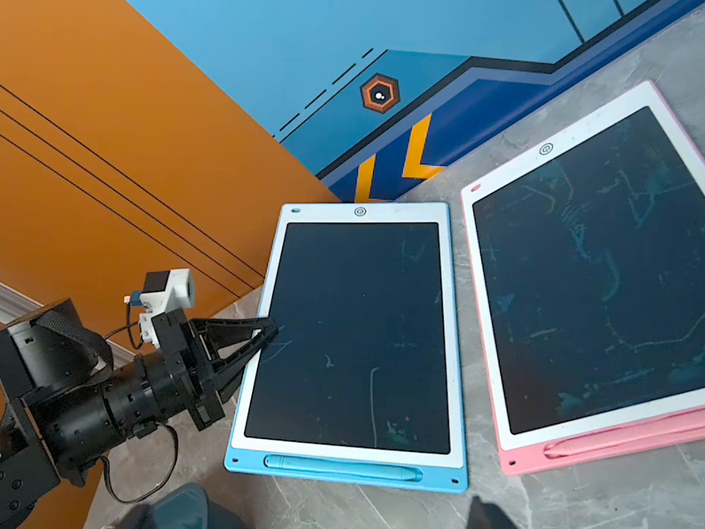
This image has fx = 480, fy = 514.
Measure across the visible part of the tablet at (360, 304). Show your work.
Real size: about 27.0 cm
Opposite edges: (345, 482), (370, 203)
Size in pixels = sqrt((370 - 345)^2 + (482 - 203)^2) = 280 px
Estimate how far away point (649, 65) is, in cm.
43.7
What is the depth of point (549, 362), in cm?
35.8
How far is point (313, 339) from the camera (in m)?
0.451
